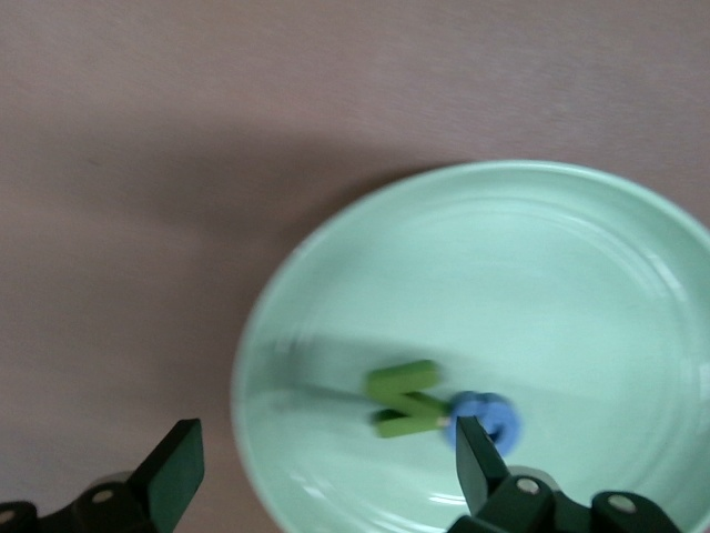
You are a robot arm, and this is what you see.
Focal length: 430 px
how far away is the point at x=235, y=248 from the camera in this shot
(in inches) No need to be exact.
The point at x=235, y=248 sits about 7 in away.
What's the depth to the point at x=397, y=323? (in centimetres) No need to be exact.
It's roughly 18 cm from the lens.
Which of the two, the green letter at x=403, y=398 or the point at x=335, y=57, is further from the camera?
That would be the green letter at x=403, y=398.
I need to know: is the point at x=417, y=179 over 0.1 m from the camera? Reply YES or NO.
YES
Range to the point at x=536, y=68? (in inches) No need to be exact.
I'd estimate 6 in.
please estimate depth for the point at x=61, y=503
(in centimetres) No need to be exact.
22 cm, roughly.
